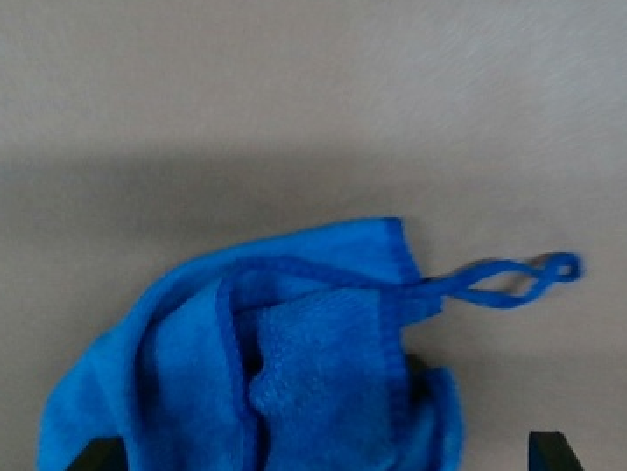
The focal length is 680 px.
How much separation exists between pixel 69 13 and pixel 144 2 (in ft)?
0.079

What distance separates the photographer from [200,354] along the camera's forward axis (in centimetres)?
19.2

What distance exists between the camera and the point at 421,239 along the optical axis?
211 millimetres

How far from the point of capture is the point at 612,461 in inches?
8.48

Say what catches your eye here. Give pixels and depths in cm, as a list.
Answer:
- cloth (274, 435): 18.9 cm

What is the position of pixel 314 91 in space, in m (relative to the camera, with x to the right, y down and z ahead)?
(0.000, -0.044, 0.208)

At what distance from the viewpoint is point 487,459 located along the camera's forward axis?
0.220m

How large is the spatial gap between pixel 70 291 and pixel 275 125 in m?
0.087

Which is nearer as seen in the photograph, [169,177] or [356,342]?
[356,342]

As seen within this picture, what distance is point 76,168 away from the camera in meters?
0.221

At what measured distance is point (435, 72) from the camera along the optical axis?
0.202 metres

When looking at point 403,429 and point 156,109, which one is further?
point 156,109

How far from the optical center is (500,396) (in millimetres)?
216

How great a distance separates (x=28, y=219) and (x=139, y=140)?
0.045 meters

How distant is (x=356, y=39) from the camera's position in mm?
203

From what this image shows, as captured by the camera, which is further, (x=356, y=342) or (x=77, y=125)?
(x=77, y=125)

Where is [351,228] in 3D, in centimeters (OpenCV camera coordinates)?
(1.2, -0.2, 20.5)

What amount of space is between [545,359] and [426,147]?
0.255ft
